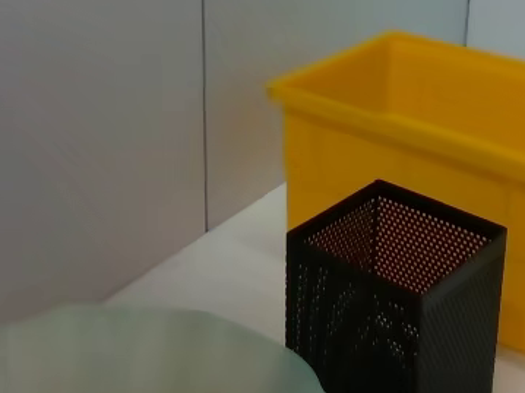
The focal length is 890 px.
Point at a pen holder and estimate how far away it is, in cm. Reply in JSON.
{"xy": [398, 313], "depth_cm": 36.0}
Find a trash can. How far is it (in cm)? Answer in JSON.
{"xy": [478, 154], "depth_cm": 45.8}
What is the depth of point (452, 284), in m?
0.37
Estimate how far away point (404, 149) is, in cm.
49.2
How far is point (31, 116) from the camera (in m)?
0.46
